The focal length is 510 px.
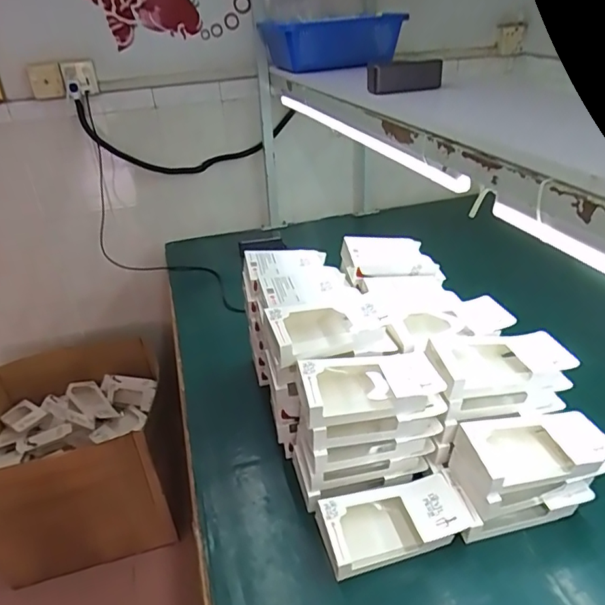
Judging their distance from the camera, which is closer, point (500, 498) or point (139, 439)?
point (500, 498)

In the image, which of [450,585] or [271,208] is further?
[271,208]

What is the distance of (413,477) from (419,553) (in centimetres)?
11.0

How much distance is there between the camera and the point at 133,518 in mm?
1505

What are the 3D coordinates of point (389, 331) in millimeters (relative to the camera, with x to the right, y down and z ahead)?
(130, 43, 768)

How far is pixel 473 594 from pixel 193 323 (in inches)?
34.99

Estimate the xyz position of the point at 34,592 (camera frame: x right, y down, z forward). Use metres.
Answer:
(-0.758, 0.821, 1.459)

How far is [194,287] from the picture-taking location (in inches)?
55.72

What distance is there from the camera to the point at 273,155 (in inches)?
64.78

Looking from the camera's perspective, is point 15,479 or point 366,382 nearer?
point 366,382

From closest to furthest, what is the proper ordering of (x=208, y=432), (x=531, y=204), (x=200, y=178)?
(x=531, y=204)
(x=208, y=432)
(x=200, y=178)

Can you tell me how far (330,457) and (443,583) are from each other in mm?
214

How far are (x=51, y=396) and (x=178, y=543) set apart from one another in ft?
2.084

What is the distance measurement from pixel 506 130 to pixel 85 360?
1780 mm

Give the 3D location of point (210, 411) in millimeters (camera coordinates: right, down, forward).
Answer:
(-192, 226, 1069)

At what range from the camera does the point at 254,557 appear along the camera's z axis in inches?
27.41

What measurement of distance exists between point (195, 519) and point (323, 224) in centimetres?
115.7

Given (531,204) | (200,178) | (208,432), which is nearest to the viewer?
(531,204)

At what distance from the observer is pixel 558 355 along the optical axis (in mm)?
739

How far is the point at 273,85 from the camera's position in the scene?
1477 mm

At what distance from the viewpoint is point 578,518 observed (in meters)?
0.723

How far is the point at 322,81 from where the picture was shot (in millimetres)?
1374

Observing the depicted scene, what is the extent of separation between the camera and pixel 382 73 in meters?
0.930
